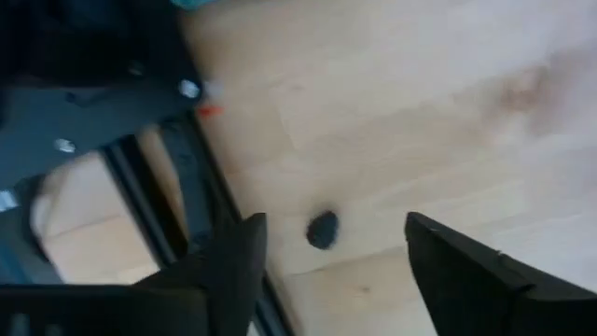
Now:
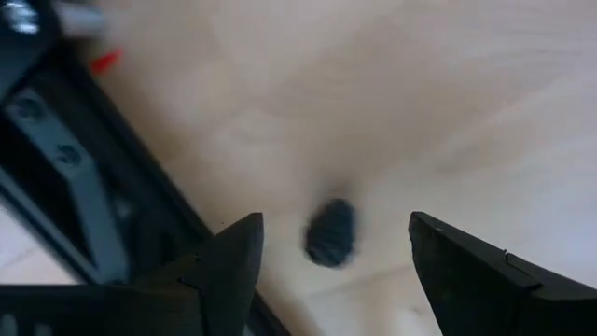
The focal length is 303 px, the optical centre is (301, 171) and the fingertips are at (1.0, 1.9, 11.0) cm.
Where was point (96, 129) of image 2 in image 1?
[201, 149]
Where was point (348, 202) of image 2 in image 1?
[333, 212]
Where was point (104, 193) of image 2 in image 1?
[202, 187]
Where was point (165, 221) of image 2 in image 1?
[223, 210]
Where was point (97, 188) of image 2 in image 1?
[198, 183]
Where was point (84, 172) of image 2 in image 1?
[191, 172]
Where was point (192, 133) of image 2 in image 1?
[249, 161]
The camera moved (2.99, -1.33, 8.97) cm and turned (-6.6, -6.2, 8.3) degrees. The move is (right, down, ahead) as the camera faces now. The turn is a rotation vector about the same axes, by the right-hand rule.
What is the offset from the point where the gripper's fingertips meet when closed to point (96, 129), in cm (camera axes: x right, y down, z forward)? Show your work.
Same point in image 1: (201, 149)
Lens distortion: small
Corrected for the turn = (201, 149) rotated by (6.6, 6.2, -8.3) degrees = (231, 127)
Shift in x = 231 - 96 = 135 px
Pixels from centre = 231 - 301 = -70 px
Depth = (focal length * move right - pixels from centre * move ahead) / shift = (303 * 2.99 - (-70) * 8.97) / 135 = (905.97 - (-627.9)) / 135 = 1533.87 / 135 = 11.4 cm
Right of the camera = (x - centre x) * depth / focal length = (96 - 301) * 11.4 / 303 = -7.7 cm
Down from the camera = (y - centre y) * depth / focal length = (129 - 171) * 11.4 / 303 = -1.6 cm
Offset = (right, down, depth) - fingertips = (-7.7, -1.6, 11.4) - (1.0, 1.9, 11.0) = (-8.7, -3.5, 0.4) cm
Between the fingers? no
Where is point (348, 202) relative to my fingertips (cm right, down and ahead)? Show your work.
Same point in image 1: (333, 212)
Lens distortion: small
Corrected for the turn = (333, 212) rotated by (6.6, 6.2, -8.3) degrees = (369, 170)
Shift in y = 170 - 202 = -32 px
Pixels from centre = 170 - 171 = -1 px
Depth = (focal length * move down - pixels from centre * move ahead) / shift = (303 * (-1.33) - (-1) * 8.97) / (-32) = (-402.99 - (-8.97)) / (-32) = -394.02 / (-32) = 12.3 cm
Right of the camera = (x - centre x) * depth / focal length = (348 - 301) * 12.3 / 303 = 1.9 cm
Down from the camera = (y - centre y) * depth / focal length = (202 - 171) * 12.3 / 303 = 1.3 cm
Offset = (right, down, depth) - fingertips = (1.9, 1.3, 12.3) - (1.0, 1.9, 11.0) = (0.9, -0.6, 1.3) cm
Between the fingers? maybe
